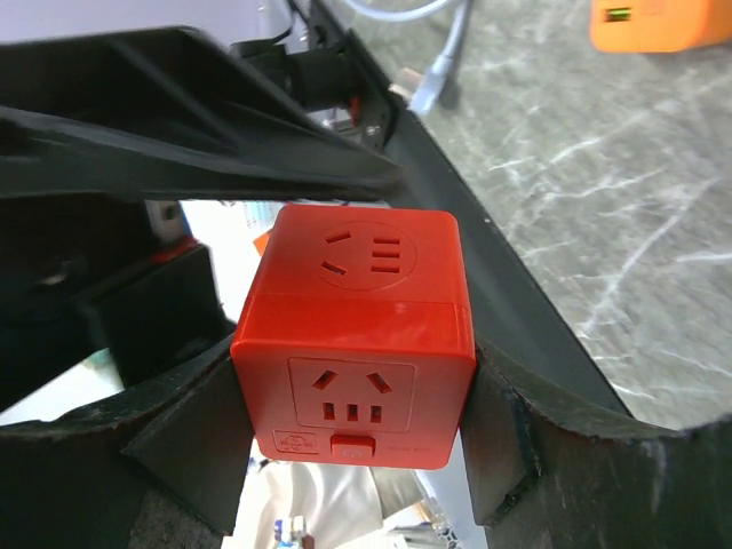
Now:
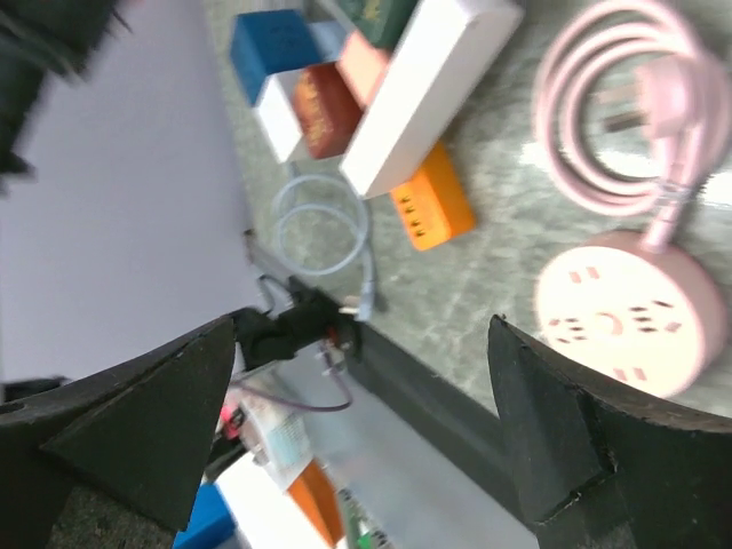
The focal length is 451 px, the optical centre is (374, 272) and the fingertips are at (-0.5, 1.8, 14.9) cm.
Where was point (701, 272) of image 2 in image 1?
out of view
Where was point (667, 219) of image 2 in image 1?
out of view
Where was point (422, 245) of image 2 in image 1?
[606, 40]
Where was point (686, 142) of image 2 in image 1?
out of view
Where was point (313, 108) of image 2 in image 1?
out of view
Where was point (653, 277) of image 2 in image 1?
out of view
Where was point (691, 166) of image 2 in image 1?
out of view
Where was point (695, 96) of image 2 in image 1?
out of view
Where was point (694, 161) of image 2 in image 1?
out of view
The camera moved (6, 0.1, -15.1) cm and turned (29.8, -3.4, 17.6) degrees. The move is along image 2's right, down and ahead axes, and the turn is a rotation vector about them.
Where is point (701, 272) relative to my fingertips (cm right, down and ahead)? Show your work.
Same point in image 1: out of view, so can't triangulate
Depth ~ 24.1 cm
Right of the camera ~ 17.8 cm
Down from the camera ~ 0.0 cm
Offset = (right, down, depth) - fingertips = (17.8, 0.0, 24.1) - (-0.5, 1.8, 14.9) = (18.3, -1.8, 9.2) cm
Between the fingers? no
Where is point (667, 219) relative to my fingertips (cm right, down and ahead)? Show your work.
Same point in image 1: out of view, so can't triangulate
Depth ~ 23.3 cm
Right of the camera ~ 15.3 cm
Down from the camera ~ -2.8 cm
Offset = (right, down, depth) - fingertips = (15.3, -2.8, 23.3) - (-0.5, 1.8, 14.9) = (15.8, -4.6, 8.4) cm
Between the fingers? no
